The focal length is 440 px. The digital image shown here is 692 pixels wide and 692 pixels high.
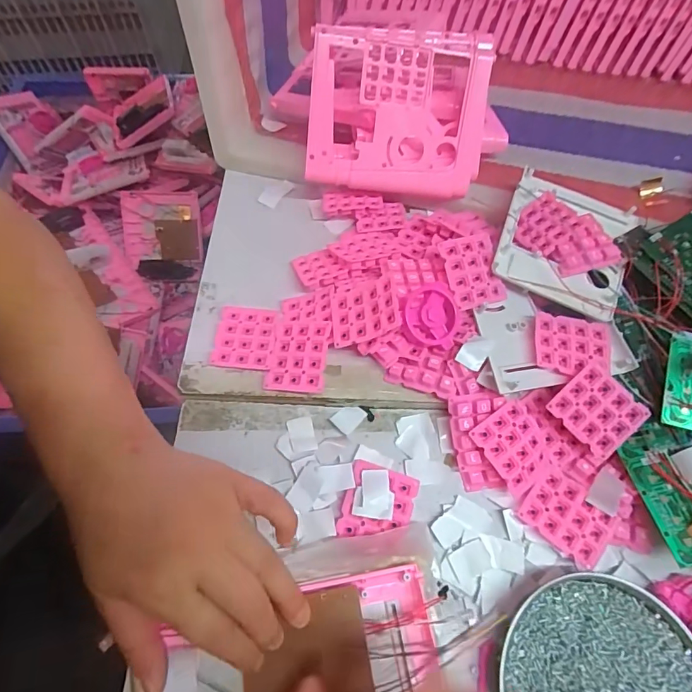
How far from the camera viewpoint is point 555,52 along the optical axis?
57.6cm

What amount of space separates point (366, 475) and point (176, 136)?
800 millimetres

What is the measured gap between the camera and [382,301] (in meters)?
0.354

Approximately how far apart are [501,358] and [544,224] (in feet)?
0.474

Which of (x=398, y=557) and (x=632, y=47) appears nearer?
(x=398, y=557)

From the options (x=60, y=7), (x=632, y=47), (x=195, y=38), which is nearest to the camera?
(x=195, y=38)

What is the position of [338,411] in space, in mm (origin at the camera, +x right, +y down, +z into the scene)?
(-6, 55, 373)

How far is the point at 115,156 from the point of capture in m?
0.882

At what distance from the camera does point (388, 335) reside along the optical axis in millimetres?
363

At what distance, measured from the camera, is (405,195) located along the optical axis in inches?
17.98

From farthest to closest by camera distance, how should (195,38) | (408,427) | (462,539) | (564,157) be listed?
(564,157) > (195,38) > (408,427) > (462,539)

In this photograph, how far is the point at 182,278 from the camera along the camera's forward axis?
2.801ft

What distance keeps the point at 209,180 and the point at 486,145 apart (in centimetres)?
62.6

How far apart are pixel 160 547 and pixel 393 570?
0.473ft

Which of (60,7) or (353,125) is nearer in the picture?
(353,125)

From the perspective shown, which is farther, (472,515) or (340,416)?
(340,416)

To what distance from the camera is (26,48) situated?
57.94 inches

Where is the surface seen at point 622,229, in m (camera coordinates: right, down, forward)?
(0.266, -0.112, 0.427)

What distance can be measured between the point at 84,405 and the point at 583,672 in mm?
359

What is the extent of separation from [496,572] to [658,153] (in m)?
0.482

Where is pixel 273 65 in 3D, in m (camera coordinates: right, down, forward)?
(-0.093, -0.359, 0.568)

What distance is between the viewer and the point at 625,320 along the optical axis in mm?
382

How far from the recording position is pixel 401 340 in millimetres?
365
